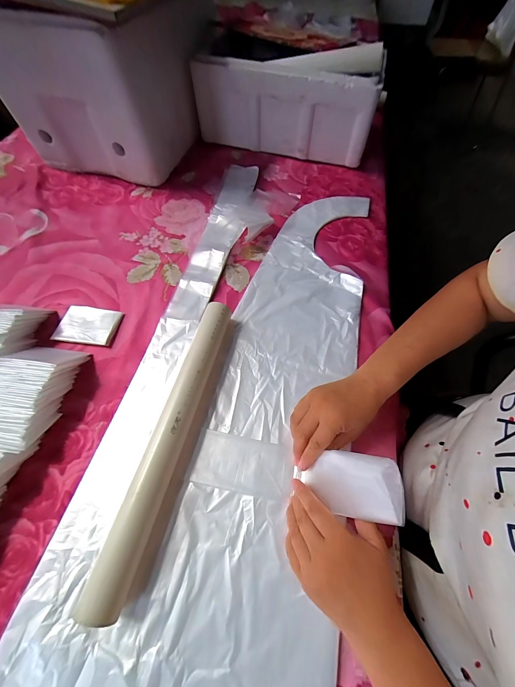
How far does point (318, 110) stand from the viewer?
56.9 cm

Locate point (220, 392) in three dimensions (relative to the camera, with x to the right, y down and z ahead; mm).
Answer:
(-49, 70, 378)

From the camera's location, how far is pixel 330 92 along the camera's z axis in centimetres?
54.6

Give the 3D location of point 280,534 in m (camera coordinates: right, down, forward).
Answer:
(0.027, 0.212, 0.293)

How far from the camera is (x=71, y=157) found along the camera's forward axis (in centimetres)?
57.9

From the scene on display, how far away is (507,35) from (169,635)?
3.025 meters

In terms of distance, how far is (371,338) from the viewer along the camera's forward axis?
1.389 feet

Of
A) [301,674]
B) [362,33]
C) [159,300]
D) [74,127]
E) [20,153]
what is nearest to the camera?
[301,674]

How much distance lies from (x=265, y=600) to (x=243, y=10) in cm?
189.3

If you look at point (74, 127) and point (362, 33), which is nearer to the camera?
point (74, 127)

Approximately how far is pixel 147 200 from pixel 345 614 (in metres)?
0.696

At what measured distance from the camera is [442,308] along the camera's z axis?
1.092 ft

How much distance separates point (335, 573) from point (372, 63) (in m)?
0.811

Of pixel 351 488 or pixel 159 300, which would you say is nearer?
pixel 351 488

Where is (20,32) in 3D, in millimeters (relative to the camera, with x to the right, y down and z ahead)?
(-328, -431, 406)

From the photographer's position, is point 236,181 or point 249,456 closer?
point 249,456

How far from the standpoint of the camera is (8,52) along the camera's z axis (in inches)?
17.20

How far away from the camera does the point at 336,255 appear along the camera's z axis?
0.505 metres

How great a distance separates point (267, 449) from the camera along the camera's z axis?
338mm

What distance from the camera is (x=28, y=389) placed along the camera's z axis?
0.336 m

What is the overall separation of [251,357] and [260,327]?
53mm

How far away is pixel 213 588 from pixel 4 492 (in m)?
0.259

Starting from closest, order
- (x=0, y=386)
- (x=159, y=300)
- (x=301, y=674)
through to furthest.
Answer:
1. (x=301, y=674)
2. (x=0, y=386)
3. (x=159, y=300)
